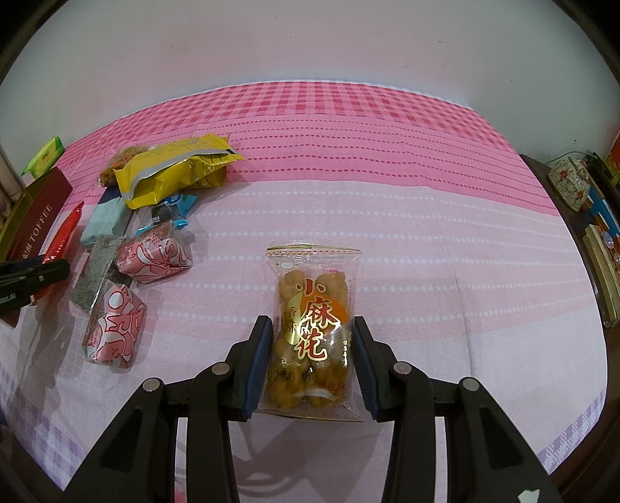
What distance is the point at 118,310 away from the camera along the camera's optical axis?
0.100 meters

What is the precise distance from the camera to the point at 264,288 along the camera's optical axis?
0.452ft

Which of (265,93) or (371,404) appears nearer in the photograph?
(371,404)

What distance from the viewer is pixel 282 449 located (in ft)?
0.302

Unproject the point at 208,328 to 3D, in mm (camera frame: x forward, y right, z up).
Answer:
(125, -57, -37)

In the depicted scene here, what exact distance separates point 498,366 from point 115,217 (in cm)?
30.8

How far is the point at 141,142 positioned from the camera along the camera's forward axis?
0.246 meters

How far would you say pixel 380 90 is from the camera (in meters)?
0.316

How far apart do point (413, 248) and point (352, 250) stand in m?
0.048

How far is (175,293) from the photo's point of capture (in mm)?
135

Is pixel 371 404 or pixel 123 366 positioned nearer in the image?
pixel 371 404

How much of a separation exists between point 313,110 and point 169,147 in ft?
0.610

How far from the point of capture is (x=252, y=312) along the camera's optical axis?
13.0 centimetres

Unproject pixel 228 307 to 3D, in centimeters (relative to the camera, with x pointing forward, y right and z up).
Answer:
(13.2, -4.6, -2.5)

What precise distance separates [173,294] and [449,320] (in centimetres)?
17.4

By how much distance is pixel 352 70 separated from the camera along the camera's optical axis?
12.38 inches

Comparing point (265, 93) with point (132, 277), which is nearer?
point (132, 277)

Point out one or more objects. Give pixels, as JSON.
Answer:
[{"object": "flowered ceramic pot", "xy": [570, 182]}, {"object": "plain white wall", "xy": [310, 43]}]
